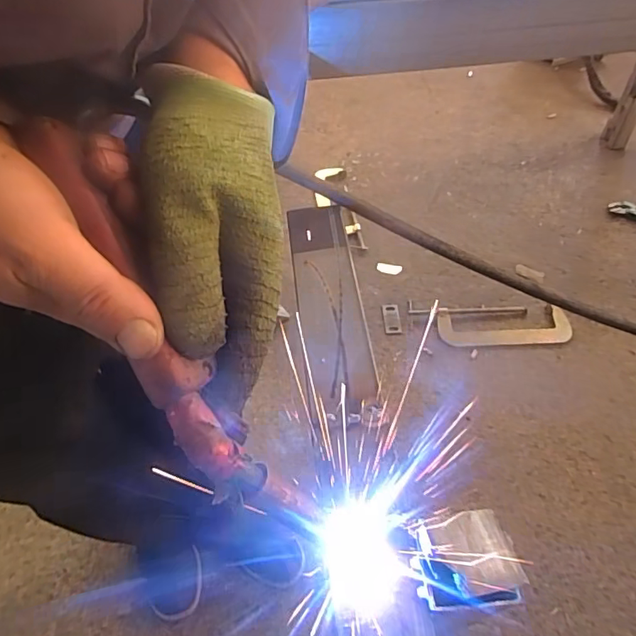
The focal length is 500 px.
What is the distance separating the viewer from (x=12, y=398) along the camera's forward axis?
1.472 feet

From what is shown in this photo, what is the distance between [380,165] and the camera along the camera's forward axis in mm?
1761

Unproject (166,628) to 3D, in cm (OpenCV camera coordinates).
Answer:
(-27.2, 54.8, 91.7)

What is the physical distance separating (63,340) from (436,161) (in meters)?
1.606

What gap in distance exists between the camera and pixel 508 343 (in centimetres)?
129.2

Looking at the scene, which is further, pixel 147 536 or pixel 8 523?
pixel 8 523

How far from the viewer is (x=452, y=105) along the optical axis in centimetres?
206.1

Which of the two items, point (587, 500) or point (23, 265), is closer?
point (23, 265)

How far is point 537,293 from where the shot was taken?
0.517 metres

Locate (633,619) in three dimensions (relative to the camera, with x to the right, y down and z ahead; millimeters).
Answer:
(564, 535, 946)

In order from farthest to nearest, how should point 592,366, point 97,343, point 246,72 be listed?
point 592,366 > point 97,343 > point 246,72

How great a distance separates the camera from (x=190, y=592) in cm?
94.1

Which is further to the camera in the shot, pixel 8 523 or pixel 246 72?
pixel 8 523

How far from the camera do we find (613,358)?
4.136 ft

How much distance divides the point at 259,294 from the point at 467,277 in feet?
4.104

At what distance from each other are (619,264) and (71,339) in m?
1.499

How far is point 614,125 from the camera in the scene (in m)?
1.774

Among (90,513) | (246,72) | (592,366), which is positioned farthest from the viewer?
(592,366)

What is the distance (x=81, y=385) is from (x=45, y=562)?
0.714 meters

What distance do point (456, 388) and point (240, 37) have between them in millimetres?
1114

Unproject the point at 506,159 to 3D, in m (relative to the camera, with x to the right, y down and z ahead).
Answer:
(0.665, -0.565, 1.752)

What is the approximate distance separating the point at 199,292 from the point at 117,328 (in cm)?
3.5

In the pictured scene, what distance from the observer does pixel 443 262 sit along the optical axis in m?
1.431
